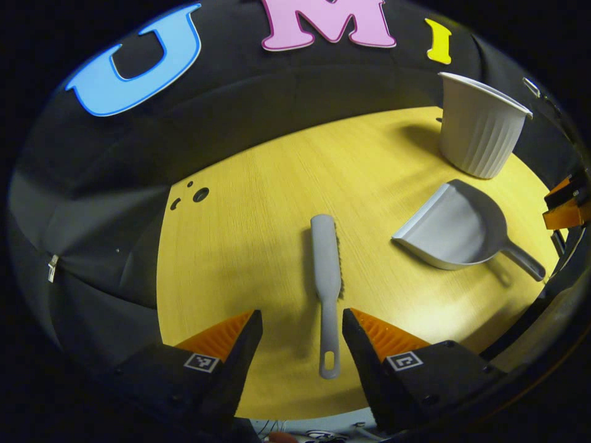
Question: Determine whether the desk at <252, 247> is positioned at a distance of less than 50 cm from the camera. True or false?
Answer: true

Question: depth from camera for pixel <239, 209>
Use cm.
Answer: 38.6 cm

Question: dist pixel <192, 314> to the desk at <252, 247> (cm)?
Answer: 18.3 cm

